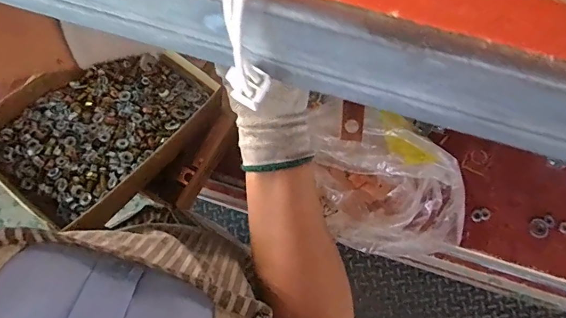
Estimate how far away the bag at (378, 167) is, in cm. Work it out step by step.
Edge pixels: (384, 110), (384, 256)
Real size ≈ 15.1 cm
Size in the image = 256 - 110 = 146 px
Focal length ≈ 380 px
Distance = focal length × real size / size in the image = 380 × 15.1 / 146 = 39.3 cm
